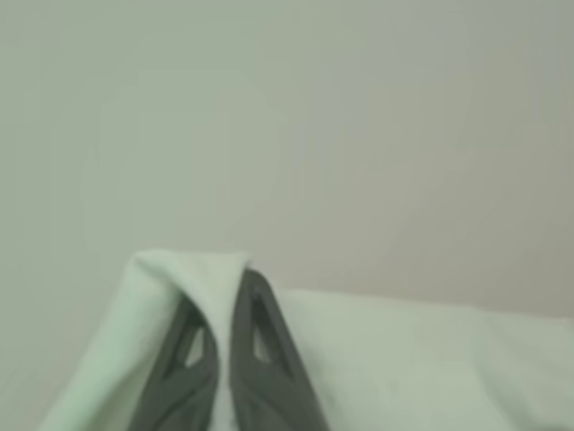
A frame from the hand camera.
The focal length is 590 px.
- Estimate the distance from the camera to pixel column 237, row 148. Tell me briefly.
- Approximately 28.4 cm.
- If I'm looking through this camera, how far away is pixel column 96, row 117? Tell me briefly.
- Maybe 26.8 cm.
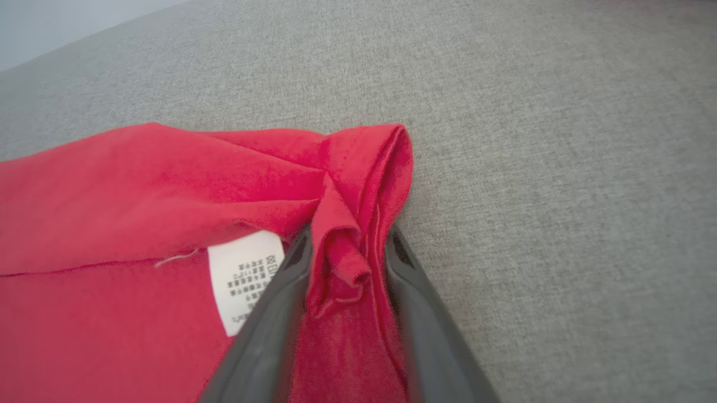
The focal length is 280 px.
- Estimate the distance from the camera to the garment @ column 140, row 191. Tell me briefly.
- Approximately 12.3 cm.
- If I'm looking through this camera, how far away is pixel column 361, row 319? Tell me briefly.
- Maybe 9.2 cm.
